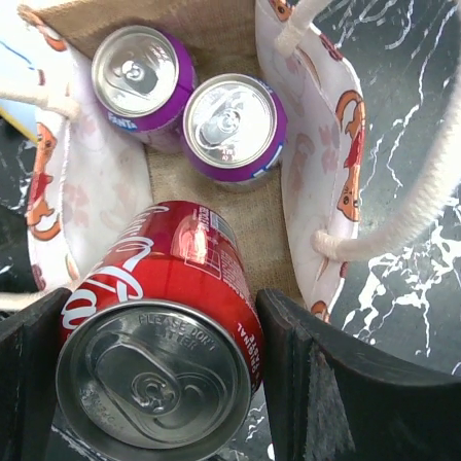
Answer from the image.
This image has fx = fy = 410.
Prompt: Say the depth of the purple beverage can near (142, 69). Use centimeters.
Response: Roughly 24.1 centimeters.

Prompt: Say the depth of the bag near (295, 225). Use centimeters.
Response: Roughly 27.7 centimeters.

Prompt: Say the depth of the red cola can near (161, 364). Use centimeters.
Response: Roughly 10.7 centimeters.

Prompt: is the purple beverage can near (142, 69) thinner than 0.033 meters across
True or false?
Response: False.

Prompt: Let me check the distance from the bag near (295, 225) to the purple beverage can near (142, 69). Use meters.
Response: Roughly 0.141 meters.

